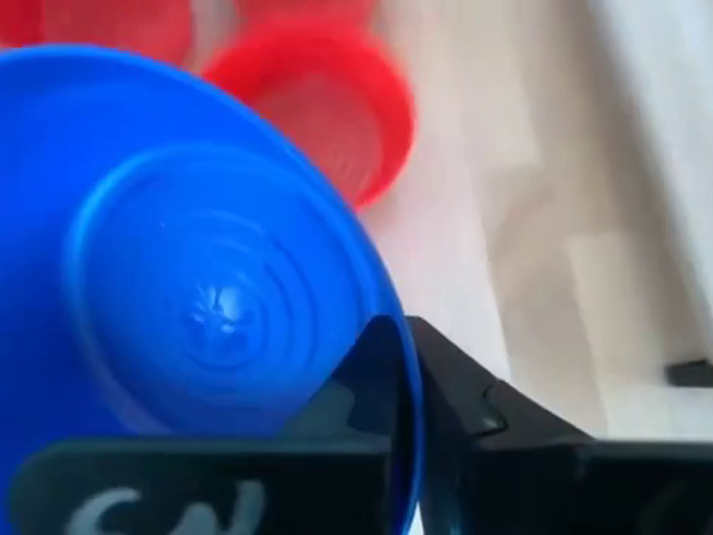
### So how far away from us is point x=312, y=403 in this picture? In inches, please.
2.6

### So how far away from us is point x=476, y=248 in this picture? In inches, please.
12.1

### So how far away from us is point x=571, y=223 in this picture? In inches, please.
12.3

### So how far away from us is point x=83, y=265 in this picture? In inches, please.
5.4

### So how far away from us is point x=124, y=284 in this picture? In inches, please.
5.4

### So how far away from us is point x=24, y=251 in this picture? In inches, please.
5.1

